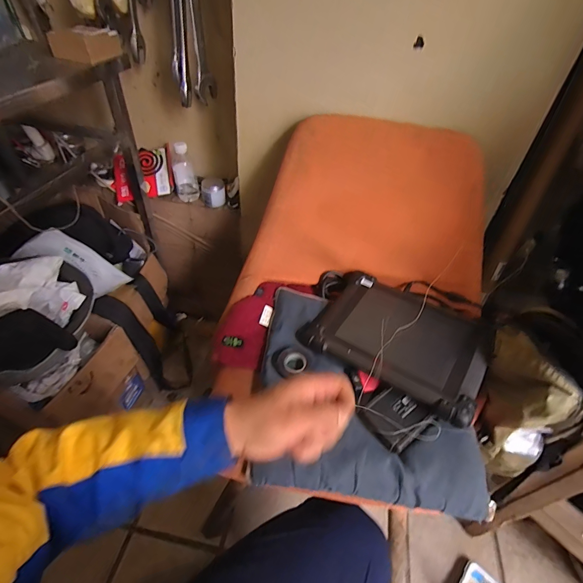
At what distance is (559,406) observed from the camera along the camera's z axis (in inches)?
19.75

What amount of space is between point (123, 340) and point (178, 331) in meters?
0.422

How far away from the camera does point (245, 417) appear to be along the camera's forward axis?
1.194ft

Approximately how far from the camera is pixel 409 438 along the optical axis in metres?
0.539

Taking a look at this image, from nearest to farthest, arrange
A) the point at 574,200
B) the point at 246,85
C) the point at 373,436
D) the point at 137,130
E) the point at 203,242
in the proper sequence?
the point at 373,436 < the point at 246,85 < the point at 574,200 < the point at 137,130 < the point at 203,242

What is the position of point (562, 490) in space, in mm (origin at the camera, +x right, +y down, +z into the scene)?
(488, 358, 630)

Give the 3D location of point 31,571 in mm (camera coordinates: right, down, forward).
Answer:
(-244, 264, 330)

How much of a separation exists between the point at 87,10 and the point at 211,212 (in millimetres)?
469

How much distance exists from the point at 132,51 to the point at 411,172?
672 mm

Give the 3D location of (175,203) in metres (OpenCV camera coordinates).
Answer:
(-0.318, -0.241, 0.960)

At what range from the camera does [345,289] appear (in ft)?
2.366

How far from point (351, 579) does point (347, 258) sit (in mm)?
548

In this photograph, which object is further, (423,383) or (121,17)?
(121,17)

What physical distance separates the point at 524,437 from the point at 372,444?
1.023ft

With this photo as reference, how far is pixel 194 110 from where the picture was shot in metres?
0.900

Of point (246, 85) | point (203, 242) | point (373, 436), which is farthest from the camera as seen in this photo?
point (203, 242)

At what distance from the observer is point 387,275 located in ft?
2.438

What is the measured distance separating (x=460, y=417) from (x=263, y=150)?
68.9 centimetres

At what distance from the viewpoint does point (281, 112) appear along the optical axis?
78.8 cm

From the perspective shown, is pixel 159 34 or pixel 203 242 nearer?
pixel 159 34

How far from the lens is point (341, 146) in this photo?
0.690m

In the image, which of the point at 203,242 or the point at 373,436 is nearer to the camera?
the point at 373,436

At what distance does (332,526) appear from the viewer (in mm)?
545
